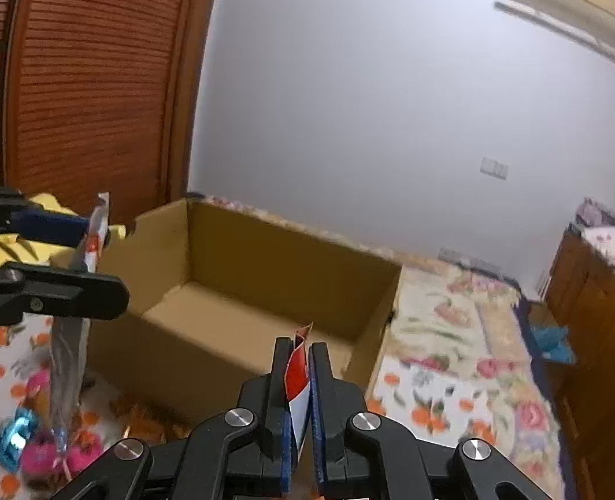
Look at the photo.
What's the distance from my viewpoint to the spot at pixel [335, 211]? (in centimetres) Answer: Around 225.0 centimetres
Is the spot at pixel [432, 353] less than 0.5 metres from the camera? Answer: No
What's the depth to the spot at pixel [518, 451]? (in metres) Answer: Around 0.595 metres
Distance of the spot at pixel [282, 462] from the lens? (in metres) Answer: Around 0.070 metres
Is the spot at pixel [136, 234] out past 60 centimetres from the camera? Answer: No
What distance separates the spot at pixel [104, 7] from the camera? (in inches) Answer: Around 29.4 inches
